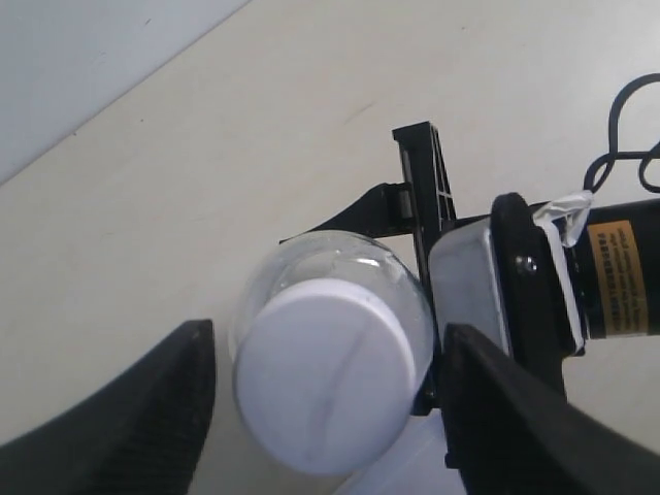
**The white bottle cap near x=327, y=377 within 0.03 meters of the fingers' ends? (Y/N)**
Y

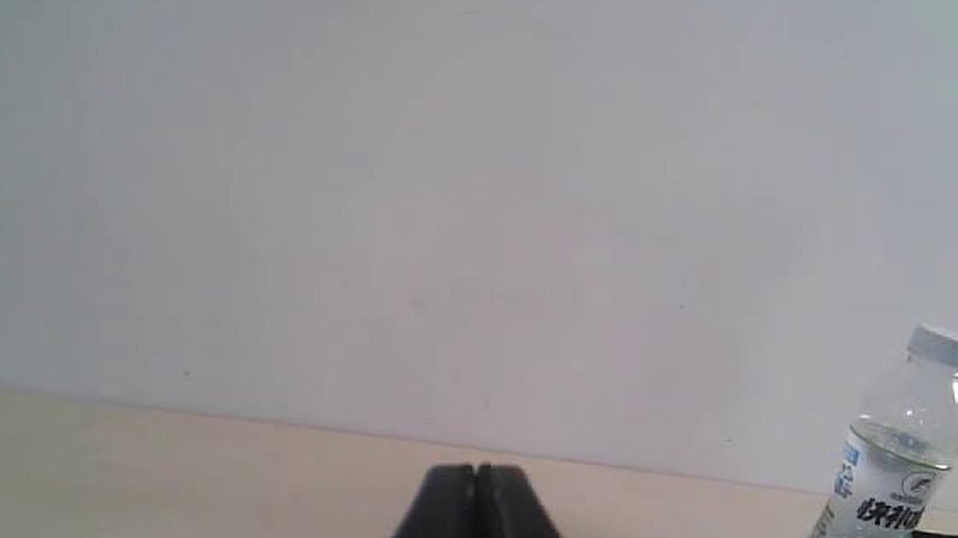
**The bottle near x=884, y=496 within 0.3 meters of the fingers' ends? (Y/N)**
N

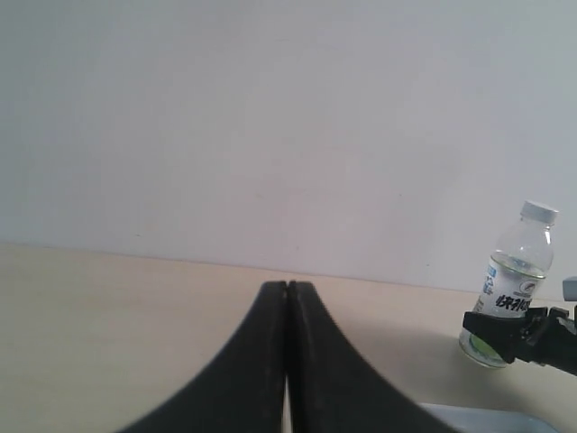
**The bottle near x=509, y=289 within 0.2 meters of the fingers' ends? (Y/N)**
N

